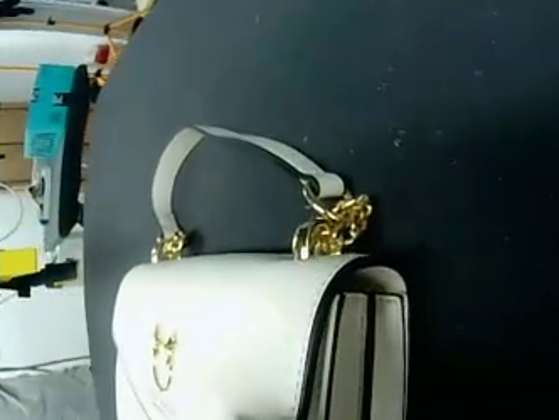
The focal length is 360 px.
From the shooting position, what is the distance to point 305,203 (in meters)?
0.172

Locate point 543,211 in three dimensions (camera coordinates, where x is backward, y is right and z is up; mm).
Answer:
(-90, 82, 5)

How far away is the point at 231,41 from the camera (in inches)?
9.73

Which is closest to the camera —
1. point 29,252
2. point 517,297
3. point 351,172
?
point 517,297

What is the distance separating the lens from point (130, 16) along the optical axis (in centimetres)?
287.9

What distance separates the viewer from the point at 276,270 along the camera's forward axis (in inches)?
4.71

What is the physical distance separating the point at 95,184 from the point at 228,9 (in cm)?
44.3

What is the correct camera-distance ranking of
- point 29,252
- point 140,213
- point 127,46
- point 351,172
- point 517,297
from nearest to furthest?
point 517,297
point 351,172
point 29,252
point 140,213
point 127,46

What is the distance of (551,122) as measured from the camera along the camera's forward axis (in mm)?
89

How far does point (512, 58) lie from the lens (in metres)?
0.100

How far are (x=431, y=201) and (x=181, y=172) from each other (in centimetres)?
21.5

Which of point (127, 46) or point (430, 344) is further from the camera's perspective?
point (127, 46)

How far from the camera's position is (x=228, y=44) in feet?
0.819

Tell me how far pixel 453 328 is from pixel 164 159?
0.250m

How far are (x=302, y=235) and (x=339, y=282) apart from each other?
0.109 feet

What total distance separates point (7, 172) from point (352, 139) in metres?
3.301

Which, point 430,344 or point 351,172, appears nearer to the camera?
point 430,344

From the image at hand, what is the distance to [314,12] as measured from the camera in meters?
0.182

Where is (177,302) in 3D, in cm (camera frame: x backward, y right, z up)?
(-15.9, -4.8, -4.2)

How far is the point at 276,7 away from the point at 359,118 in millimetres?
116

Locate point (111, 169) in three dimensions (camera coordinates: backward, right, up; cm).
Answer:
(-48.1, -24.1, 6.9)

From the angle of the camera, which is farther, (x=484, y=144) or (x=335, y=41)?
(x=335, y=41)

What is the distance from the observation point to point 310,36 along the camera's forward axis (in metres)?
0.181
